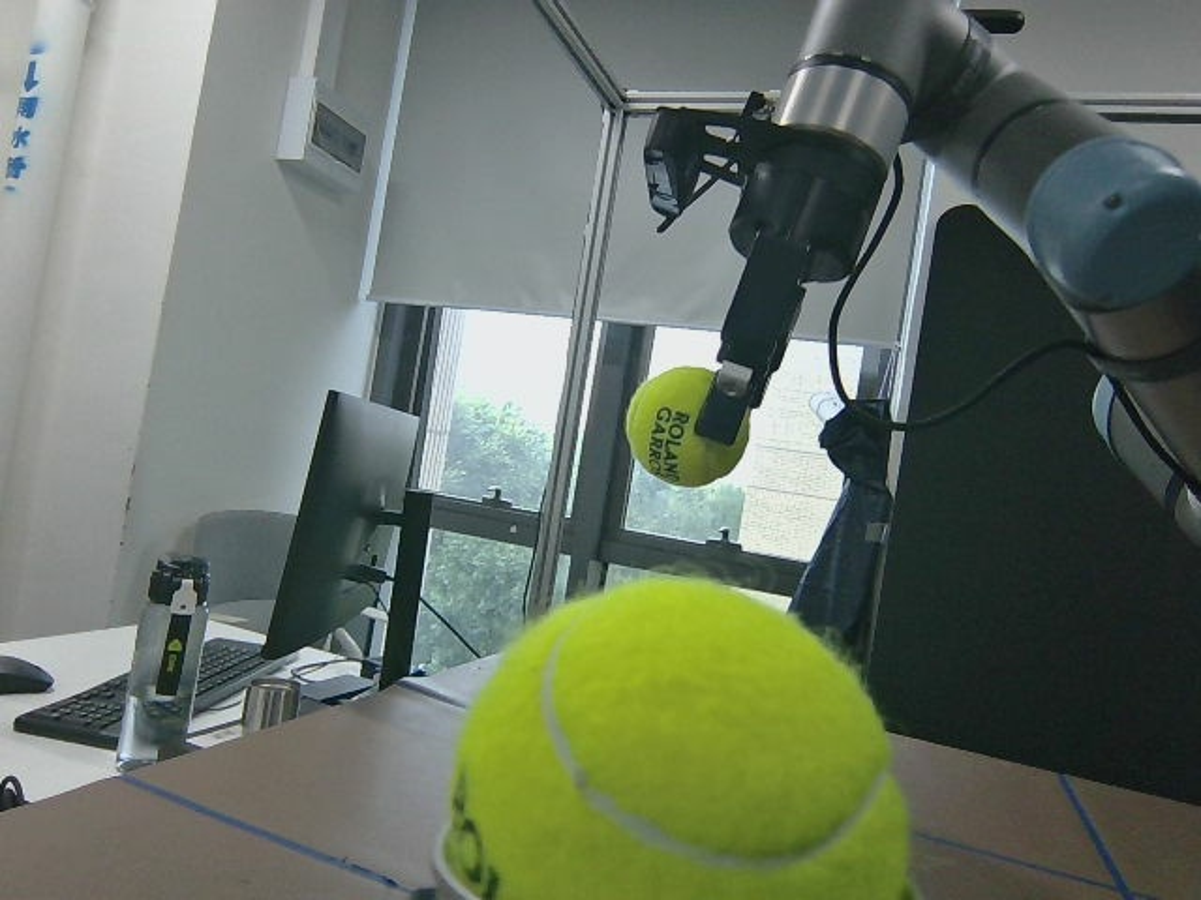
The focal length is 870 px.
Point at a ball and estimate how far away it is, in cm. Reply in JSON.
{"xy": [668, 745], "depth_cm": 12.7}
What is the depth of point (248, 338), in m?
2.498
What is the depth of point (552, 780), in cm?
13.0
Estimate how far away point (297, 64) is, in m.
2.521
